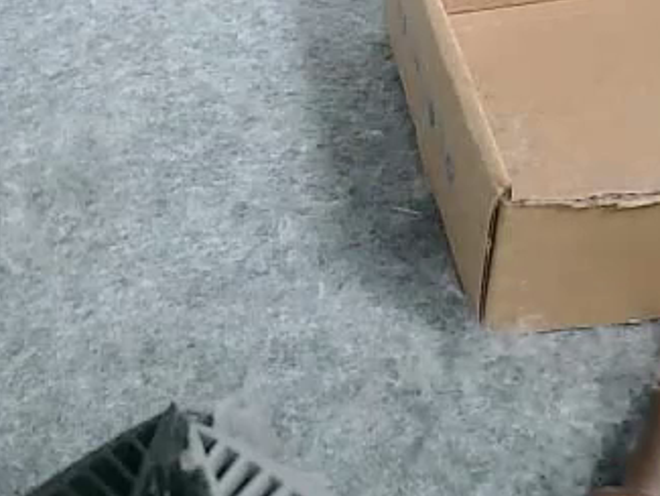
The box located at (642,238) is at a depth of 21.6 cm.
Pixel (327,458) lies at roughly 21.8 cm from the camera.
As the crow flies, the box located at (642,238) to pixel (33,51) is 24.4 cm.
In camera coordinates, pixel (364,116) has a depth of 31.0 cm.
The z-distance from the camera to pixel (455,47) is 24.3 cm.
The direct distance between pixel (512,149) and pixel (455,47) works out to 5.7 cm.
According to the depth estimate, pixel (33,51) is 35.4 cm from the camera.
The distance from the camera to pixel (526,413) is 22.5 cm.
